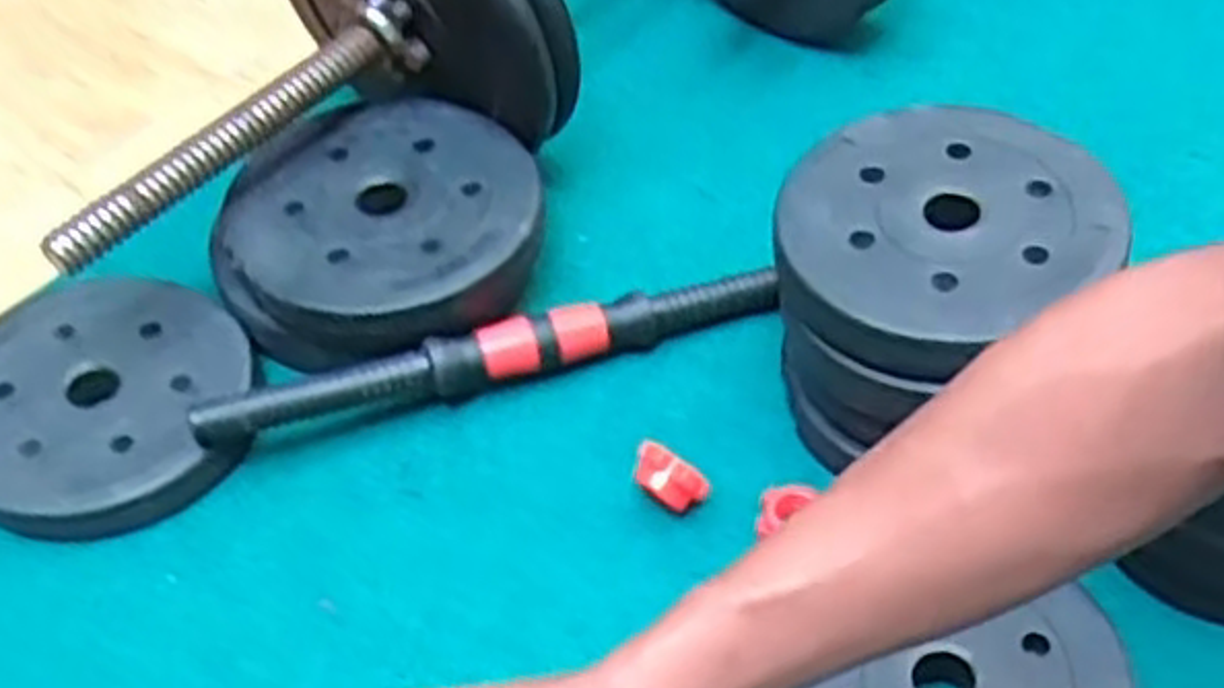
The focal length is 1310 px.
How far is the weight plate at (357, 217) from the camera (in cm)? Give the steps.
Edge pixels: (211, 234), (544, 234)
Physical size ≈ 20.2 cm
Apparent size = 544 - 211 = 333 px
Depth = focal length · physical size / apparent size = 1310 · 20.2 / 333 = 79.5 cm
